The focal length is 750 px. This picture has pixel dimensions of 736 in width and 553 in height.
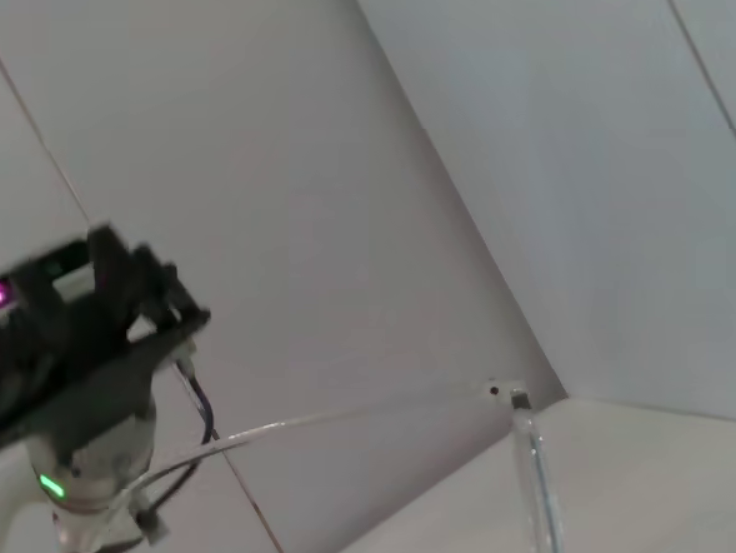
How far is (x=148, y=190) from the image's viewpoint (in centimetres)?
75.8

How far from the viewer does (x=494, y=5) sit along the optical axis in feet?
2.099

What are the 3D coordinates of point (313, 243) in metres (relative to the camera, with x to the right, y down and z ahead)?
(-0.059, -0.036, 0.816)

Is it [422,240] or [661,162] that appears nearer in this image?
[661,162]

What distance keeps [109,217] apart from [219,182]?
0.112 m

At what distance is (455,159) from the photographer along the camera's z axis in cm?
81.5

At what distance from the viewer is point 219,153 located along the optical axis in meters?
0.780

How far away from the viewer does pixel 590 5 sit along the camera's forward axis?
55.5cm

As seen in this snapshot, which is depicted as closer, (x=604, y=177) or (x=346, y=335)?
(x=604, y=177)

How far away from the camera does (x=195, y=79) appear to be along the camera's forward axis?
0.769m

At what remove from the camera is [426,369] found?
0.866 m

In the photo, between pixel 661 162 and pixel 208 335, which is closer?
pixel 661 162

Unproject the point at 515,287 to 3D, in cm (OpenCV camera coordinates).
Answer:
(16.7, 1.2, 85.5)

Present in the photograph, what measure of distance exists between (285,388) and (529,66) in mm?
410

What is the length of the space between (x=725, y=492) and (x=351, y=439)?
1.270 ft

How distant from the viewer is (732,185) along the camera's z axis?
0.537 metres

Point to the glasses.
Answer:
[343, 414]

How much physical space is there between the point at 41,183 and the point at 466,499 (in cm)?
52.9
